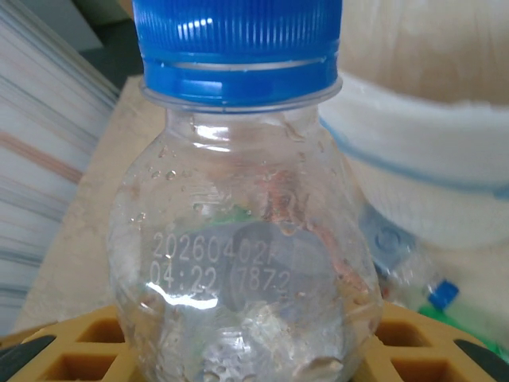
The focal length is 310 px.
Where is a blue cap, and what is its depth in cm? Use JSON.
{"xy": [446, 292], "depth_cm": 33.3}
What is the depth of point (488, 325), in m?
0.340
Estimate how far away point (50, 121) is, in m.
0.755
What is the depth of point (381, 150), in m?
0.194
